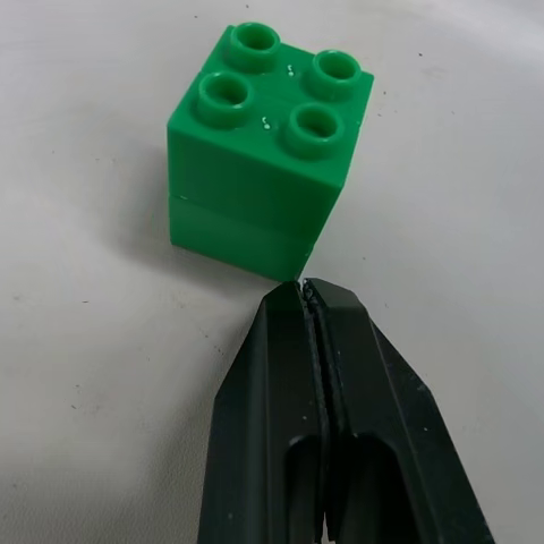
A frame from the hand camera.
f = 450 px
> Would you mind estimating how wide the green cube at (270,159) is in cm? Number only.
3.3
> how far away is the green cube at (270,159) from the camera in this shot
Give it in cm. Number only.
7.8
> I need the length of the green cube at (270,159). Give it in cm. Number only.
4.8
